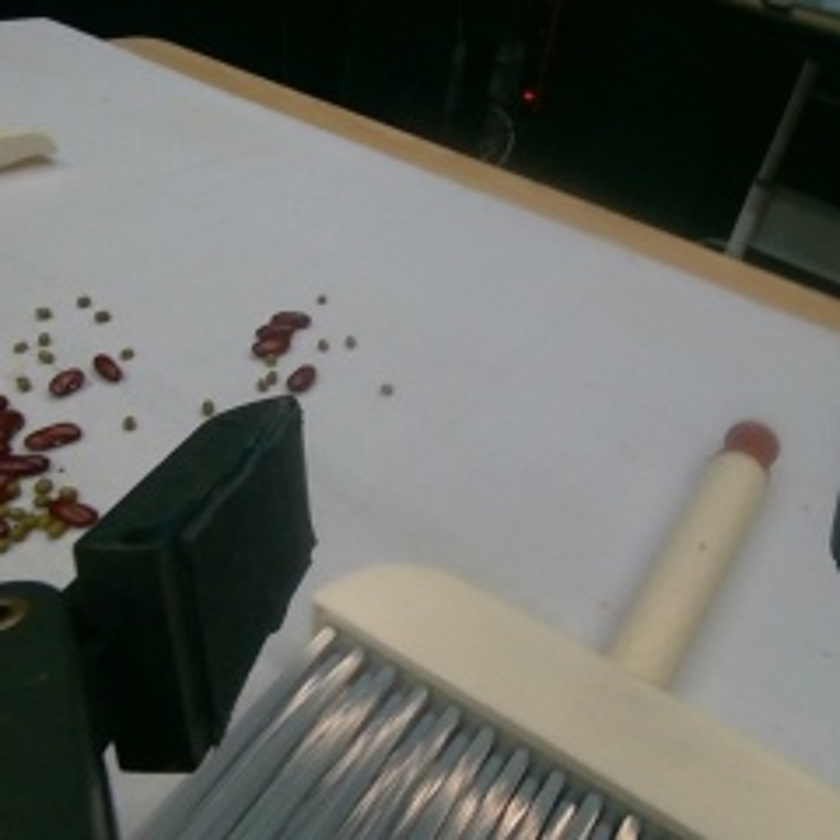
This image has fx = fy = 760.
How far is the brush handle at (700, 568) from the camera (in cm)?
25.3
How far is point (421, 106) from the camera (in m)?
1.665
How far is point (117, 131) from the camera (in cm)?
45.5
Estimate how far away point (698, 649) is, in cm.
23.7
